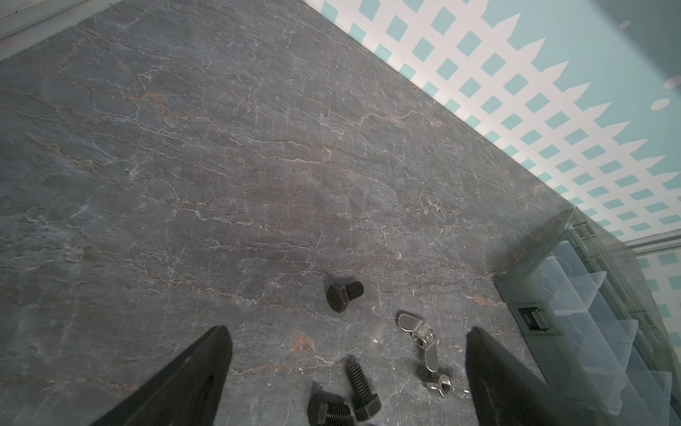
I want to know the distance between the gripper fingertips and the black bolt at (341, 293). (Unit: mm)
I'd put it at 120 mm.
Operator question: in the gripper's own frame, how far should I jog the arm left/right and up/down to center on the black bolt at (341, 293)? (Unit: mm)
It's 1 mm left and 72 mm down.
